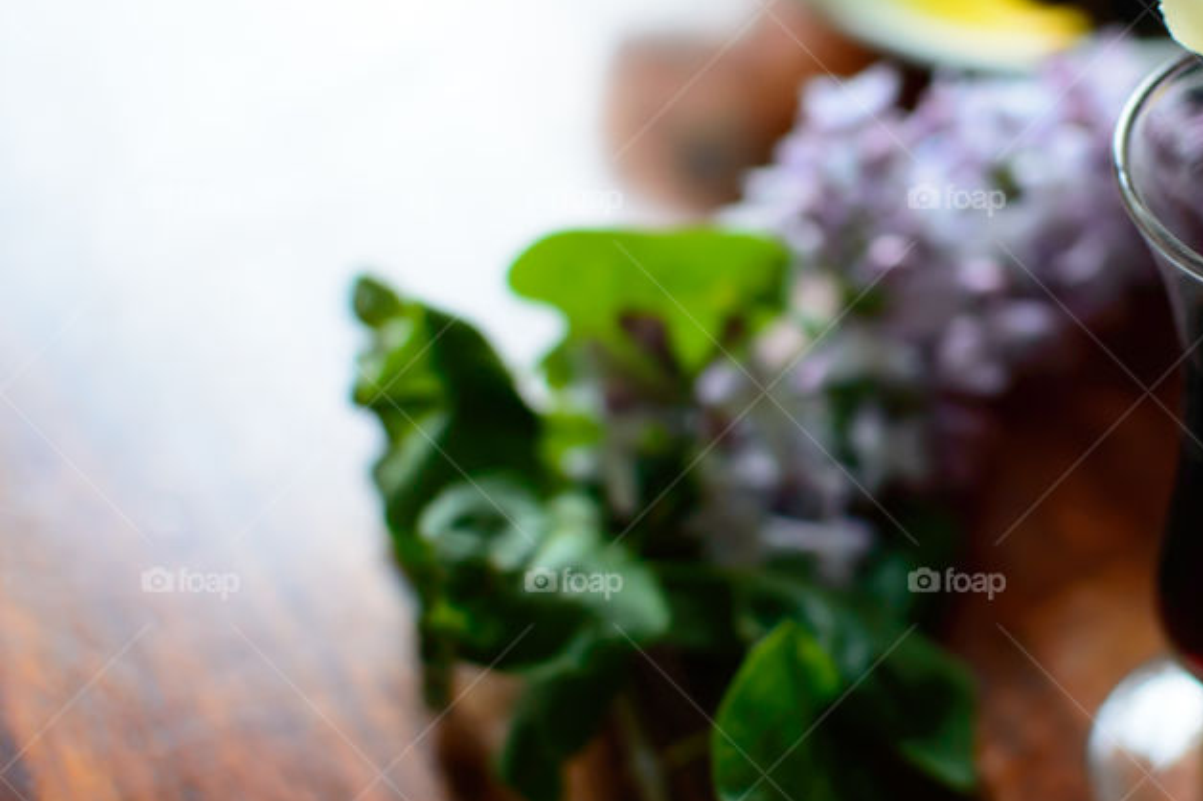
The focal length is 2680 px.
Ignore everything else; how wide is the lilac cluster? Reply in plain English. Just about 6.2 centimeters.
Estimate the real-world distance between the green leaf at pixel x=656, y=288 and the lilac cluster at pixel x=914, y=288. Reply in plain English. I get 4.9 centimeters.
